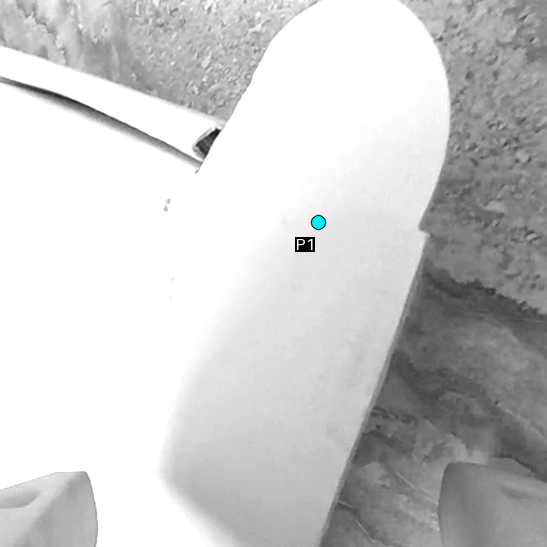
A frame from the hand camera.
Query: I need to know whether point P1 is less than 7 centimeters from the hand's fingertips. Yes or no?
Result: yes
